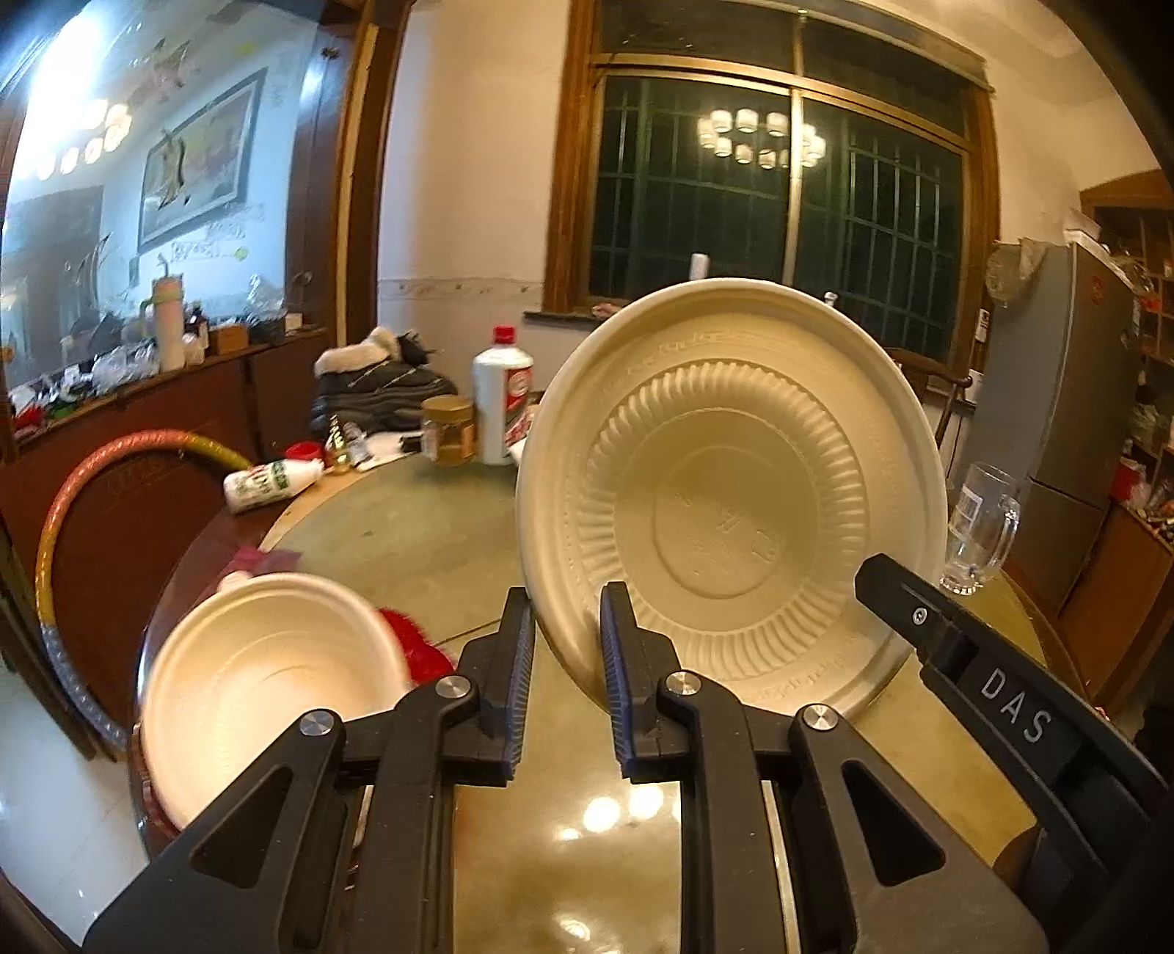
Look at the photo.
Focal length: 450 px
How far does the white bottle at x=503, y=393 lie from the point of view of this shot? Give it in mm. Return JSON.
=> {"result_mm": 577}
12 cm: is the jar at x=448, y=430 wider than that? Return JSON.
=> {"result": false}
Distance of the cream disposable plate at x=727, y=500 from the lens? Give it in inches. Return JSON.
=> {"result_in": 6.3}
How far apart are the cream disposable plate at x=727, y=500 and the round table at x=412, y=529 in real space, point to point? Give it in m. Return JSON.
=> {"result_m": 0.408}
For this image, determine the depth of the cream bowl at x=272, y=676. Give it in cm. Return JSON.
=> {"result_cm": 19.8}
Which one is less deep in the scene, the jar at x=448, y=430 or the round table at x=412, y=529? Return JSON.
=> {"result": "round table"}
